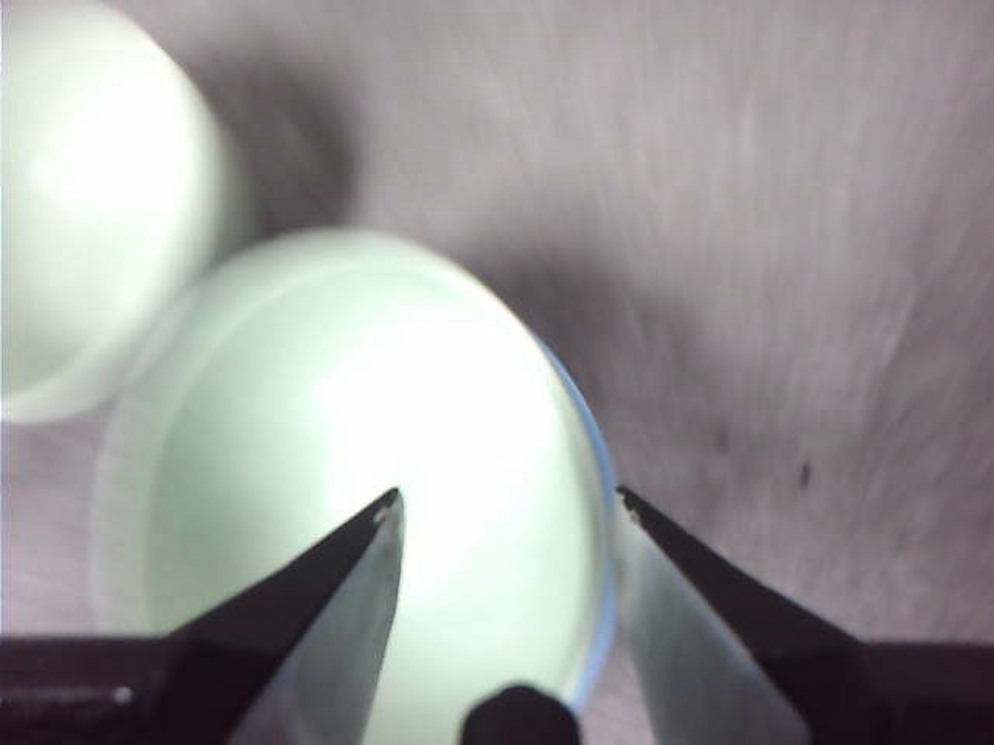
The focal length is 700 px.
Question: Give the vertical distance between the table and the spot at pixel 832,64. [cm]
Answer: 0.0 cm

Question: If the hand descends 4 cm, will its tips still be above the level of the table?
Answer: yes

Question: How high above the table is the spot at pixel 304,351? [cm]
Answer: 4.7 cm

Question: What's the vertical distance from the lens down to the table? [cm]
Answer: 22.1 cm

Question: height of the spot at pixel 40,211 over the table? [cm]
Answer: 3.2 cm

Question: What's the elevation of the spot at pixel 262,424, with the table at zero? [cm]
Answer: 4.5 cm

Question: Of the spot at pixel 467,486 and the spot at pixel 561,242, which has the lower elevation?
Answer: the spot at pixel 561,242

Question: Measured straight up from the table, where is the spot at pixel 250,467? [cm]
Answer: 4.3 cm

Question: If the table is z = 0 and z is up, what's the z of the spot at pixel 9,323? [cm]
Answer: 4.1 cm

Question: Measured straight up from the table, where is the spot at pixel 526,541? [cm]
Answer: 3.0 cm

